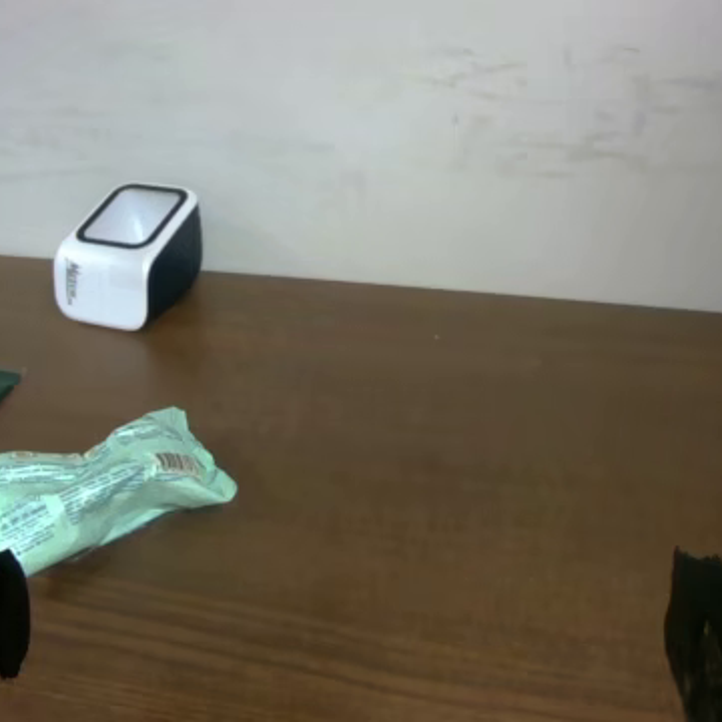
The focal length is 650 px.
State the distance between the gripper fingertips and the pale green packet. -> approximately 0.242 meters
